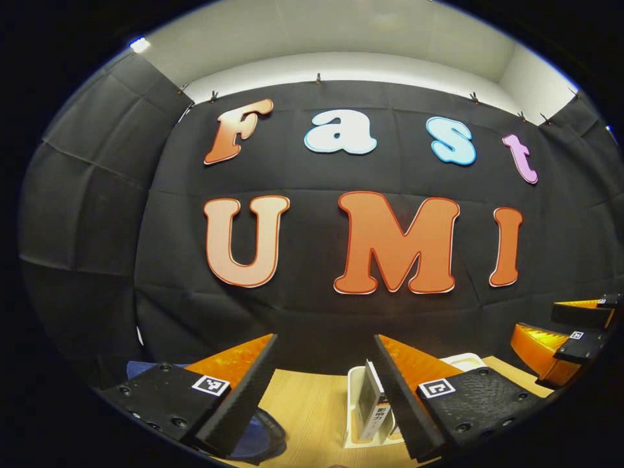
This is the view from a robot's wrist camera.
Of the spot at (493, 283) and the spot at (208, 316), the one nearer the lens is the spot at (493, 283).
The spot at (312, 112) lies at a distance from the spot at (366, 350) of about 93.1 cm.
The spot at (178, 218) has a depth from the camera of 63.4 cm.
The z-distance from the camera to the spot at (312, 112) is 61.7 cm.
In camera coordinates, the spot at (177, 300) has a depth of 61.9 cm.
